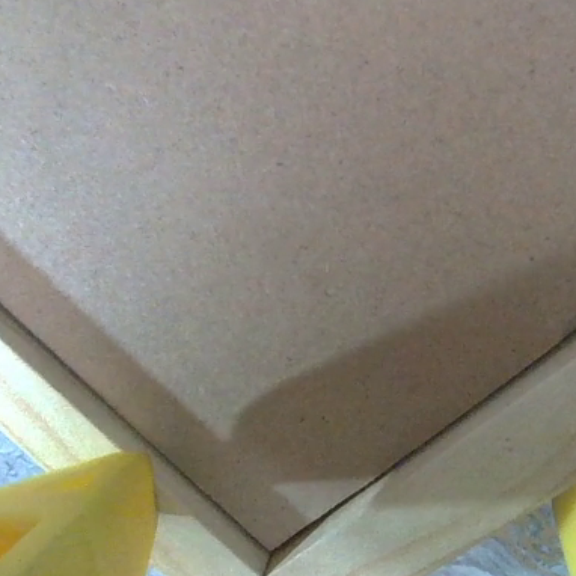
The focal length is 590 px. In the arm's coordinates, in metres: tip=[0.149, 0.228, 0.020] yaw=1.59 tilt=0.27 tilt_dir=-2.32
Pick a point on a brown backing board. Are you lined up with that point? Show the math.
Brown backing board: at (297, 162)
Spot straight below the gripper: (359, 461)
Offset right in the image ~ -0.009 m
Offset up in the image ~ 0.049 m
Image right, in the arm's axes = (cos(yaw), sin(yaw)) = (cos(1.59), sin(1.59)) = (-0.019, 1.000)
Image up, in the arm's axes = (-sin(yaw), cos(yaw)) = (-1.000, -0.019)
Move = offset right * image right + offset up * image up = -0.009 * (-0.019, 1.000) + 0.049 * (-1.000, -0.019) = (-0.049, -0.010) m
New position = tip + move = (0.149, 0.228) + (-0.049, -0.010) = (0.100, 0.218) m
Length of the move = sqrt((-0.049)**2 + (-0.010)**2) = 0.050 m
Lined up (within 0.02 m)? 0.050 >= 0.02, so no
